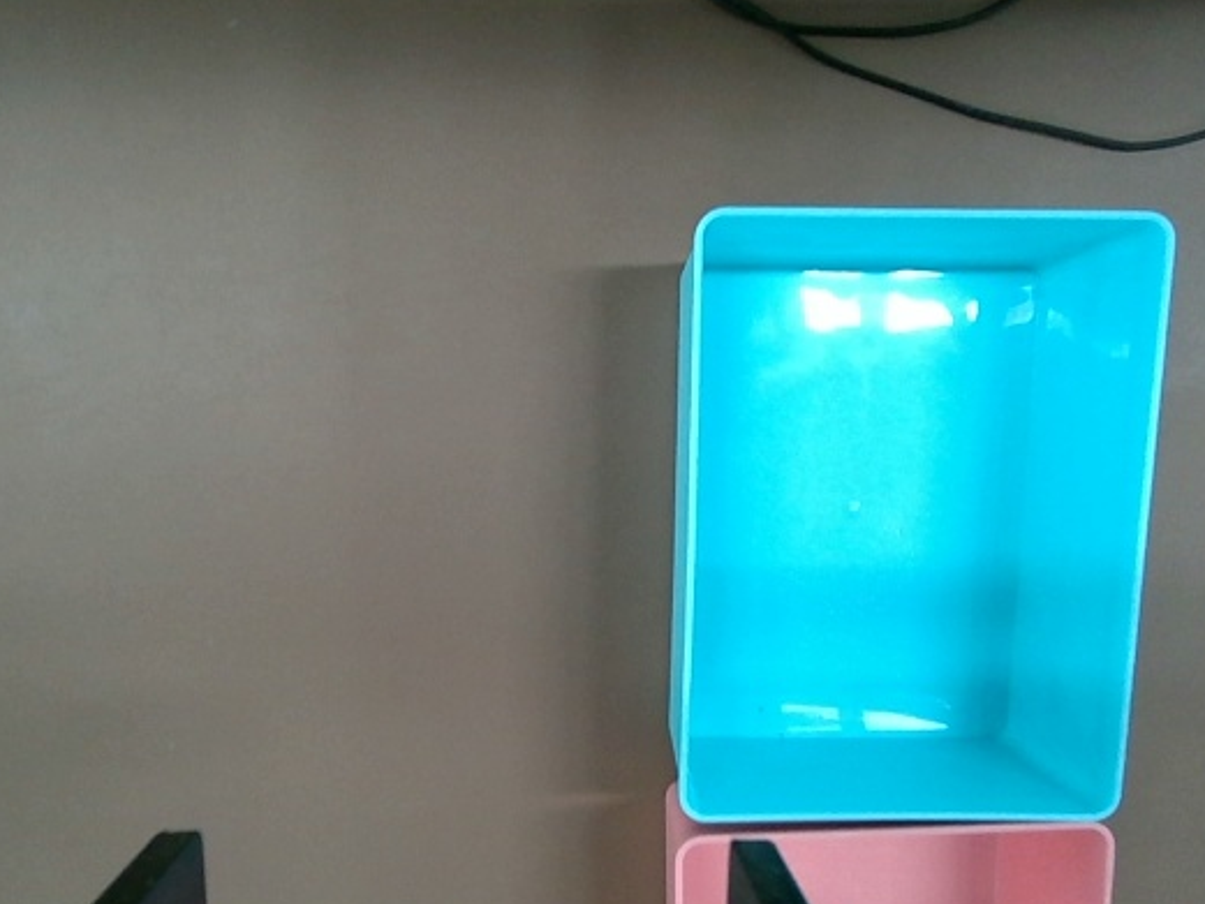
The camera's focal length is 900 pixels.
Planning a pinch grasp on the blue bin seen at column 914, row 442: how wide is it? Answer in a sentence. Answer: I'd say 24.3 centimetres.
